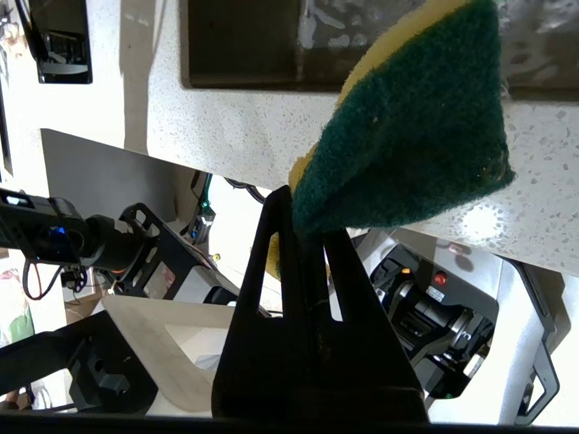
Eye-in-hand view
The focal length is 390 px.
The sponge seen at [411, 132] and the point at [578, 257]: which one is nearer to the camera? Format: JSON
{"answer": "sponge seen at [411, 132]"}
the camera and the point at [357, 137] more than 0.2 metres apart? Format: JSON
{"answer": false}
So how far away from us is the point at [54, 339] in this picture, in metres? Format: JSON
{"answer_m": 0.297}
